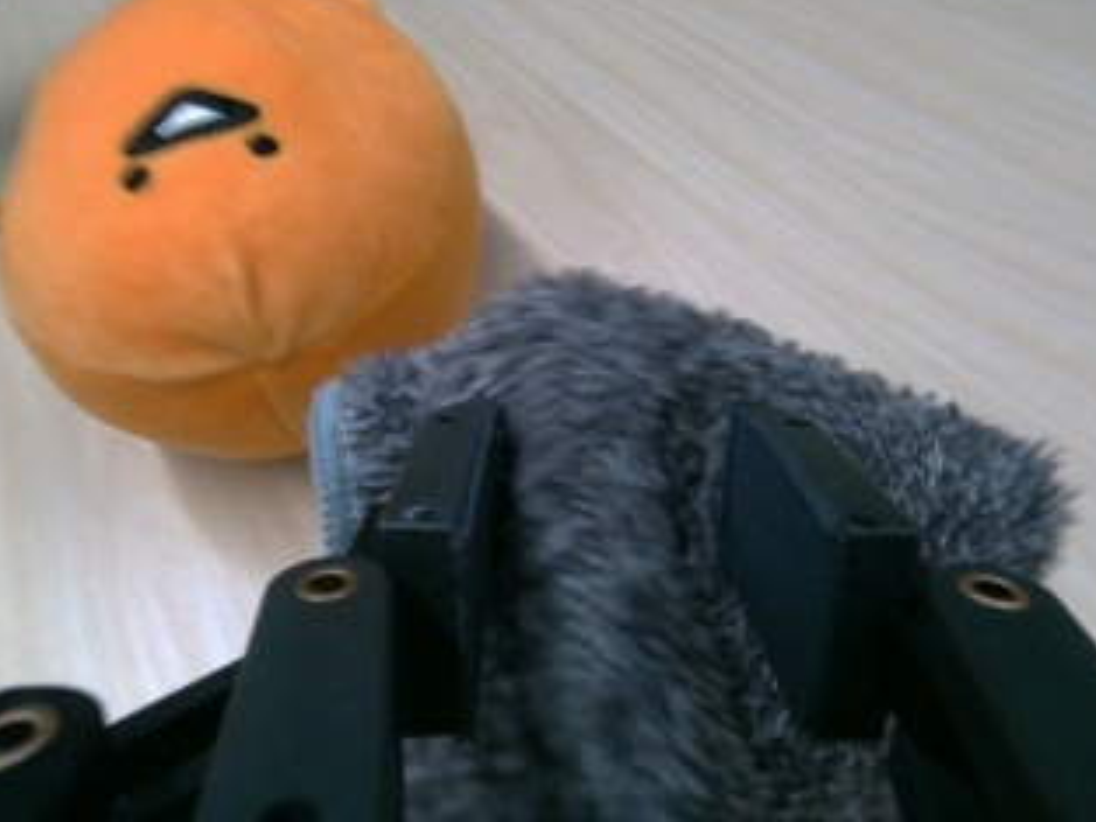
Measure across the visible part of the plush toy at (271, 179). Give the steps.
True size ≈ 12.1 cm
Edges: (43, 366), (422, 56)
Size in the image = √((422 − 43)² + (366 − 56)²) = 490 px
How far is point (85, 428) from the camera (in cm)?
23.7
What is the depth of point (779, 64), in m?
0.35
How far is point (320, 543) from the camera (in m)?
0.21
